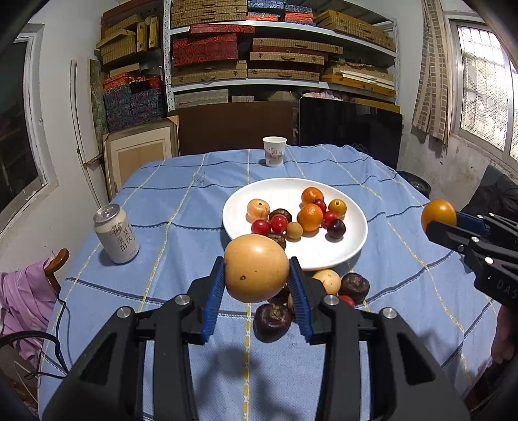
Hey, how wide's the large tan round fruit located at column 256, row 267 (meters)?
0.037 meters
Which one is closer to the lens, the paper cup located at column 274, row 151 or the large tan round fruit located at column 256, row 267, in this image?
the large tan round fruit
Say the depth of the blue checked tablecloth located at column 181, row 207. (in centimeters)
41.9 centimeters
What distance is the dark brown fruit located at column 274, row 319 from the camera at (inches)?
7.8 inches
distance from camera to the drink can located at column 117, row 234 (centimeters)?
25.6 centimeters
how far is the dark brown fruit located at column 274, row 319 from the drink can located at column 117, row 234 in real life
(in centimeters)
25.7 centimeters
